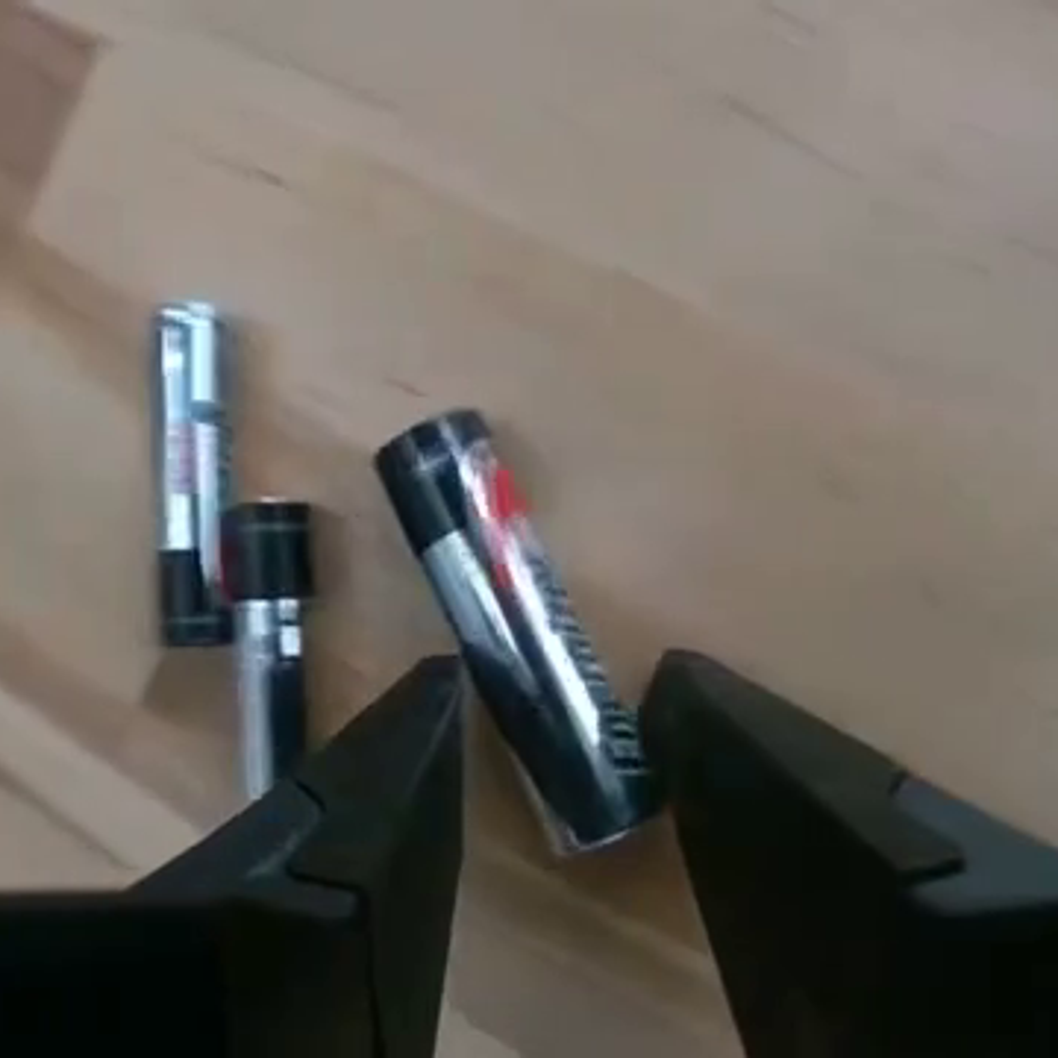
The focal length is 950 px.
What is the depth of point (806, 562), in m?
0.11
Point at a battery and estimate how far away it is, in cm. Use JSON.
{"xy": [518, 630], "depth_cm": 10.6}
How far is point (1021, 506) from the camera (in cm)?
10.1
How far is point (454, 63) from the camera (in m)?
0.12
